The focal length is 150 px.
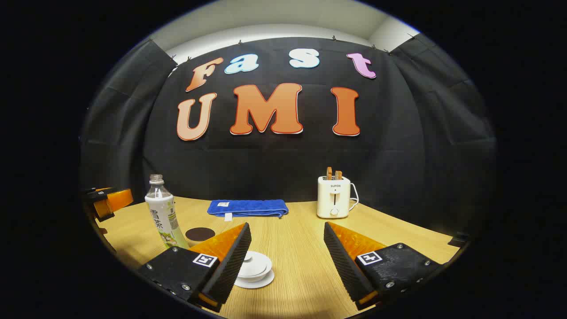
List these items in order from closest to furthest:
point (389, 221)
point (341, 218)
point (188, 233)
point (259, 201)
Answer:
point (188, 233) → point (389, 221) → point (341, 218) → point (259, 201)

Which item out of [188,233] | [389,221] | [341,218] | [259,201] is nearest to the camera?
[188,233]

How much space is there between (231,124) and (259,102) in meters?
0.217

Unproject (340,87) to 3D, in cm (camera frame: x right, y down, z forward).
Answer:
(38.2, -57.5, 77.9)

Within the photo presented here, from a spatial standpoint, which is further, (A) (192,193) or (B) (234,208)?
(A) (192,193)

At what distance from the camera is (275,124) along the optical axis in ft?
2.519

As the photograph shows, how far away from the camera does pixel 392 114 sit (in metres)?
0.734

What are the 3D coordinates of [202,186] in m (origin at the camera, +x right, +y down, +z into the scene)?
(-0.509, 0.165, 0.774)

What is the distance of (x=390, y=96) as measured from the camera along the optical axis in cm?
73.5

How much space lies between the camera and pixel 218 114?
75.3 cm

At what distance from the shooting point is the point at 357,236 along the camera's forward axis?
0.098 meters

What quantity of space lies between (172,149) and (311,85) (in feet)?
3.411

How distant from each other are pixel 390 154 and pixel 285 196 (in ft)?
2.443

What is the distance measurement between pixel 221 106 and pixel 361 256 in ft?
3.081

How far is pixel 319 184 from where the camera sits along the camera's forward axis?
57.6cm

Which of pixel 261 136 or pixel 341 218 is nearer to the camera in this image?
pixel 341 218

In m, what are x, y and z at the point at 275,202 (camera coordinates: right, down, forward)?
(-0.044, 0.234, 0.733)

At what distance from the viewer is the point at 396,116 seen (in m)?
0.710

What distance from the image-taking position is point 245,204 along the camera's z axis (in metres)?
0.670

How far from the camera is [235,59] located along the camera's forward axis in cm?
74.0

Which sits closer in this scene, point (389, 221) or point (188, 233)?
point (188, 233)

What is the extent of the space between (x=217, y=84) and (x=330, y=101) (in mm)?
752

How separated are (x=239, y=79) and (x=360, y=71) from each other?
0.922 metres
